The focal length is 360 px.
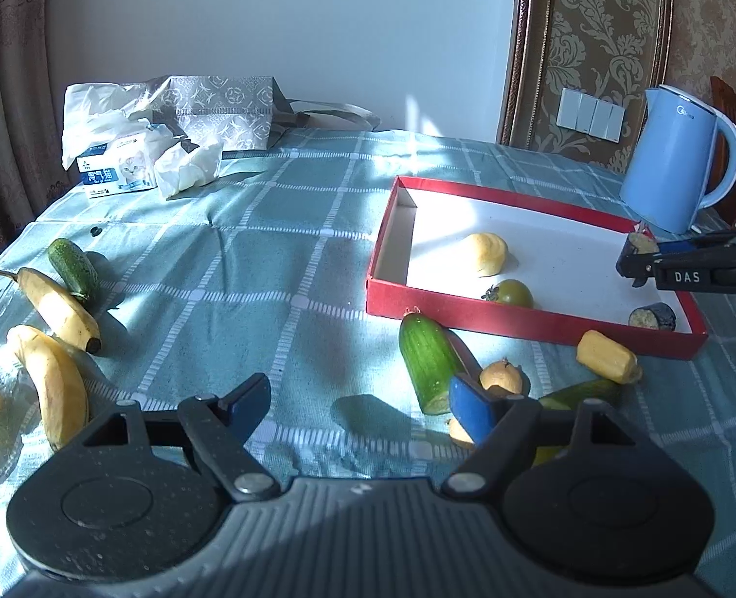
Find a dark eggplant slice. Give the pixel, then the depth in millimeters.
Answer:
(654, 317), 230 millimeters

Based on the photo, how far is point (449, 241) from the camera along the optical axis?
341 millimetres

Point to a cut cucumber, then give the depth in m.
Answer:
[427,361], 0.202 m

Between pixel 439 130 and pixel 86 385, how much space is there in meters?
0.817

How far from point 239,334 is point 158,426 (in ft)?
0.526

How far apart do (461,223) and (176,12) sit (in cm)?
84.2

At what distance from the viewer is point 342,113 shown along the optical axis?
608mm

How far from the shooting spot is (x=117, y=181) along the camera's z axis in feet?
1.311

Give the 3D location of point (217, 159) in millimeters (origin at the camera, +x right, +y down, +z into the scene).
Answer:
(-194, -179, 415)

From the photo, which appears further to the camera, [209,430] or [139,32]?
[139,32]

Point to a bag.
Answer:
[172,123]

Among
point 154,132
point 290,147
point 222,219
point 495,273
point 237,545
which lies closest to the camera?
point 237,545

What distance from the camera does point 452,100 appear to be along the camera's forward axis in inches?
27.81

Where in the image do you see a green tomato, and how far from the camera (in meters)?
(512, 293), 0.243 meters

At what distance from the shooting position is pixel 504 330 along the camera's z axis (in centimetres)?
25.1

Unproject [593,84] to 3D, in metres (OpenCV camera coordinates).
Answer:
(0.492, -0.458, 0.567)

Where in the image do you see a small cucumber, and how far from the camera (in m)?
[73,268], 0.244 m

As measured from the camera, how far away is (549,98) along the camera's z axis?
607 mm

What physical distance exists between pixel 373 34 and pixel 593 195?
546 millimetres

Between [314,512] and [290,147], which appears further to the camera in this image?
[290,147]

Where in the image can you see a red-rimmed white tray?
(386,230)

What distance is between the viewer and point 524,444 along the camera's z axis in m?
0.074

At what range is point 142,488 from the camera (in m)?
0.051
